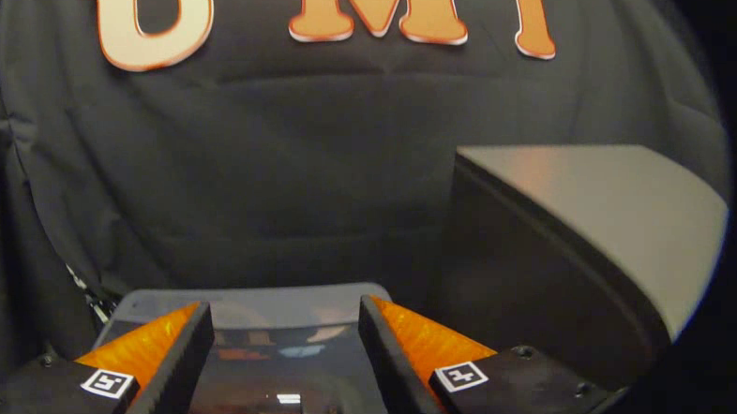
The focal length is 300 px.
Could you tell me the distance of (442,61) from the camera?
21.98 inches

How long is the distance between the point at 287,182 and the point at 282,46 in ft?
1.062

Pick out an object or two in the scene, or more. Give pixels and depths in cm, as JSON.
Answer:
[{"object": "black cloth wall", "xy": [258, 155], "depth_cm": 57.9}]

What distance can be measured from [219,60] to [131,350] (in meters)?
0.582

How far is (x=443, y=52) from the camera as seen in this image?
55.0cm

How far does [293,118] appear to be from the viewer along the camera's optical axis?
1.829 feet

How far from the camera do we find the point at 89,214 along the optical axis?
0.529 metres

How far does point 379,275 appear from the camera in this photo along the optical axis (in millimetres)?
816

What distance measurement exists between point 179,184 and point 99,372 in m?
0.636

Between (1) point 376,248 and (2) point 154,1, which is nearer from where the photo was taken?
(2) point 154,1

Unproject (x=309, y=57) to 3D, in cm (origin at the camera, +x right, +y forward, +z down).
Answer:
(-9.6, 50.1, -32.4)

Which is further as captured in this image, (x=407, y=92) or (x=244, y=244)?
(x=244, y=244)

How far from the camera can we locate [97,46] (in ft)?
1.170

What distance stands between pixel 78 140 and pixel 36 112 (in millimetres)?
155

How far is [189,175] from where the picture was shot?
0.569 meters

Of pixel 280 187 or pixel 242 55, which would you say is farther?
pixel 280 187

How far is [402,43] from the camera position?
0.523m

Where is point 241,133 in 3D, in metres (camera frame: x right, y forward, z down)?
(-0.249, 0.548, -0.169)
